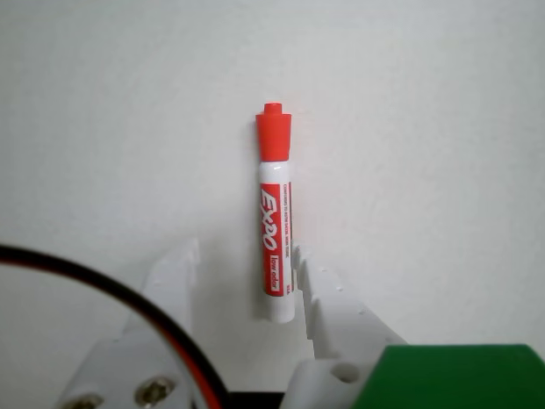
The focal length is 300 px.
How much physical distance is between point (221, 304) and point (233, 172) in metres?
0.080

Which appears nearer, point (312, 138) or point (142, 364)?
point (142, 364)

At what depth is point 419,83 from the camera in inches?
5.89

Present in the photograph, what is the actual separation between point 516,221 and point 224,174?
0.159 meters

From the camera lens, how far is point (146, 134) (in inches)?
6.29

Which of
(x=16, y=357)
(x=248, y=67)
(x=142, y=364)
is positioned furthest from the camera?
(x=16, y=357)

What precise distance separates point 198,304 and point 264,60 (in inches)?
5.50

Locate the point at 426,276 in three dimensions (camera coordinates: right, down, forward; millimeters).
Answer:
(87, 41, 173)

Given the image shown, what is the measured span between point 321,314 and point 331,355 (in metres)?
0.015

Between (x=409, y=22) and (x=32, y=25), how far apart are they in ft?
0.603

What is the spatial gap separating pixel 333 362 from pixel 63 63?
0.592 feet

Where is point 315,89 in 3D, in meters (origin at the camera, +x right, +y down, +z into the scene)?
(0.021, -0.057, 0.153)

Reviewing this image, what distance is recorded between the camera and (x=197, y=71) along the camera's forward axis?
0.152m

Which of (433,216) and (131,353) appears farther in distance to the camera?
(433,216)

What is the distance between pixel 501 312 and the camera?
6.94 inches

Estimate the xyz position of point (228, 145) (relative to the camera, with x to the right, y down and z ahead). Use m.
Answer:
(-0.023, -0.031, 0.159)

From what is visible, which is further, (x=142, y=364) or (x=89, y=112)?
(x=89, y=112)

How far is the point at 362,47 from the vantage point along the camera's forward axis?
14.7 cm

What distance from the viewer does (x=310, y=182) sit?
164mm

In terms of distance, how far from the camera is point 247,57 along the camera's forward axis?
0.149 m

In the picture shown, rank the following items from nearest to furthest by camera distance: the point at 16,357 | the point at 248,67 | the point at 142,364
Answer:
1. the point at 142,364
2. the point at 248,67
3. the point at 16,357

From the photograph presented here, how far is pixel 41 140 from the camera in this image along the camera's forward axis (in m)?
0.163

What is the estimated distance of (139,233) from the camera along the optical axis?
17.3 centimetres
